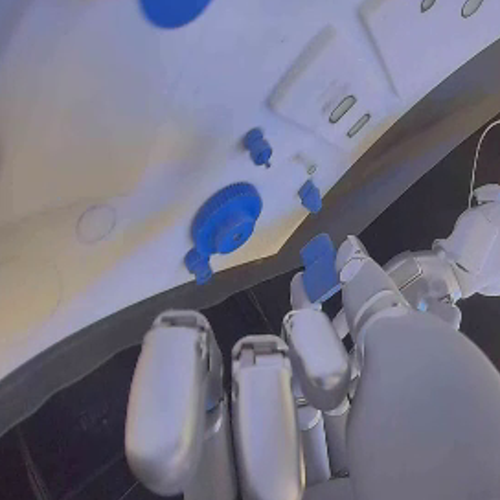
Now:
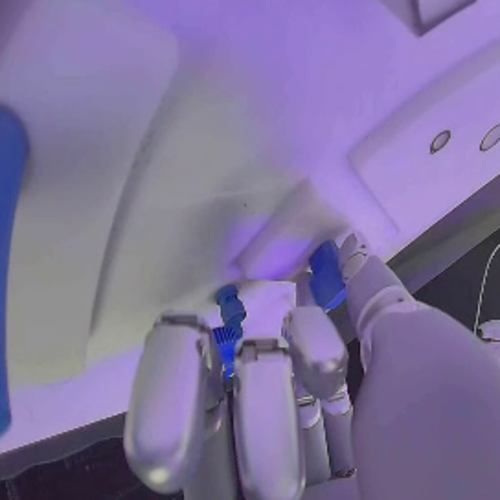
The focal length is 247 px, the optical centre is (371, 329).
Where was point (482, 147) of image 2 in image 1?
[463, 14]
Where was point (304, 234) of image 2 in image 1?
[321, 77]
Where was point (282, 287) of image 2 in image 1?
[295, 145]
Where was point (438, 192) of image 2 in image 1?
[428, 56]
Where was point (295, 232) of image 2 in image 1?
[314, 73]
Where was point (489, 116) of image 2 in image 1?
out of view
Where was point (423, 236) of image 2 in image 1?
[416, 110]
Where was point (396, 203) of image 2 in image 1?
[393, 59]
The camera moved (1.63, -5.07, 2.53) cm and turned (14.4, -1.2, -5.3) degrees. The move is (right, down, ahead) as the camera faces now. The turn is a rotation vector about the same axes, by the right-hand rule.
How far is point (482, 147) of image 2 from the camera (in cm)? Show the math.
Same point in image 1: (463, 14)
Lens distortion: too large to triangulate
Depth: about 13.6 cm
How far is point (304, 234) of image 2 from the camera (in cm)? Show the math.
Same point in image 1: (321, 77)
Lens distortion: too large to triangulate
Depth: about 11.8 cm
